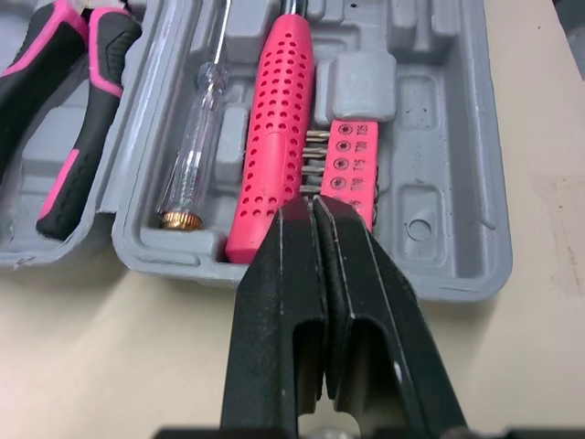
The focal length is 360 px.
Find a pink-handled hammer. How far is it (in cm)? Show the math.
Pixel: (273, 137)
Opposite edges: (248, 134), (305, 144)
Span in the image = sqrt((305 - 248)**2 + (144 - 134)**2) = 58 px
Actual span ~ 2.0 cm
Depth = focal length * actual span / span in the image = 360 * 2.0 / 58 = 12.4 cm
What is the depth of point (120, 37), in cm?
14.1
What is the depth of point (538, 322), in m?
0.122
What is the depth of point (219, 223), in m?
0.127
